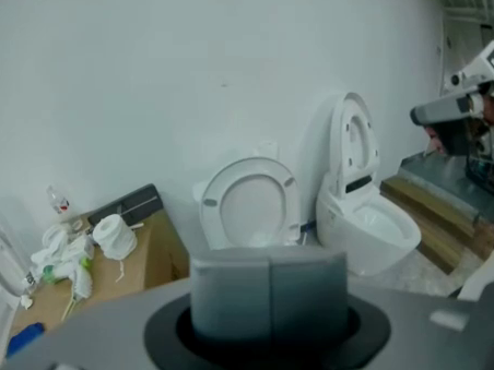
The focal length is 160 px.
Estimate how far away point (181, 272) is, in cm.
66.9
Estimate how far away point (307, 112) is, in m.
0.805
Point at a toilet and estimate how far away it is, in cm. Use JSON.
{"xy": [250, 205], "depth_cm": 55.5}
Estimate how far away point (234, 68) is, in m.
0.571
